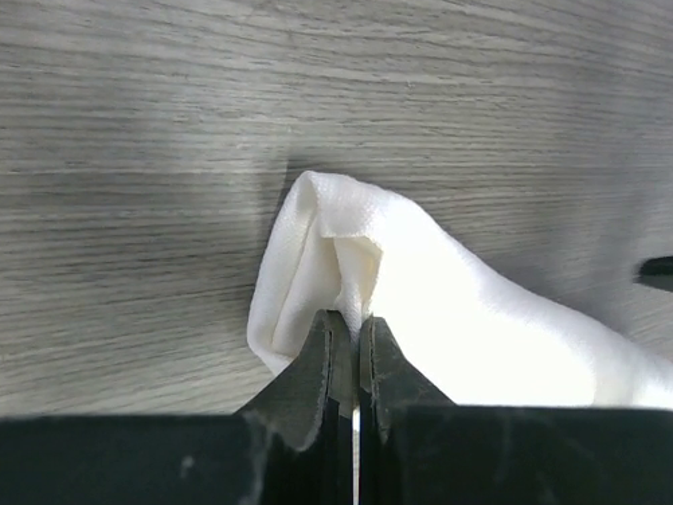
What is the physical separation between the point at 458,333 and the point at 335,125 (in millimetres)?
93

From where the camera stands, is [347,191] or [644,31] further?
[644,31]

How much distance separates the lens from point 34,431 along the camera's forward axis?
0.03 meters

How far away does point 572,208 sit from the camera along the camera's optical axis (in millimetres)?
218

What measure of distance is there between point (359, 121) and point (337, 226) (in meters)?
0.03

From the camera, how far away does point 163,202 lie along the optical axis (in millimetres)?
129

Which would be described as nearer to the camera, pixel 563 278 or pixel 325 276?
pixel 325 276

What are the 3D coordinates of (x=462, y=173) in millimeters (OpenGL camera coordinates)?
(43, 27, -178)

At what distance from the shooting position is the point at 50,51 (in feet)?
0.35

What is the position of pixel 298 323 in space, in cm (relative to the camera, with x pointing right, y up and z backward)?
(-1.1, -2.0, -15.0)

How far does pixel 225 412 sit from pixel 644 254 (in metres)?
0.23

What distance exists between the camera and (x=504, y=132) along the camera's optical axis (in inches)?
7.13

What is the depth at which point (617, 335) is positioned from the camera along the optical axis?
263 mm

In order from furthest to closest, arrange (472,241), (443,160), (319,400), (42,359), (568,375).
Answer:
(568,375) → (472,241) → (443,160) → (42,359) → (319,400)

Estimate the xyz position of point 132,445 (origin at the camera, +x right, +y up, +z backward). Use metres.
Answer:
(-0.013, -0.012, -0.033)

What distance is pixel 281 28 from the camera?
12.9 centimetres

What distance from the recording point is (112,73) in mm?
114

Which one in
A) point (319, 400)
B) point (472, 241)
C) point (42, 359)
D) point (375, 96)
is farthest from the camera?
point (472, 241)

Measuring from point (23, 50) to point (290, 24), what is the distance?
0.06 m

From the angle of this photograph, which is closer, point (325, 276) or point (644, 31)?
point (325, 276)

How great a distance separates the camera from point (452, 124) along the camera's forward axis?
16.7 centimetres

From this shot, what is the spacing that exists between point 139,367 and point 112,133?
6.1 cm

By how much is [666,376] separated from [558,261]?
0.373 ft
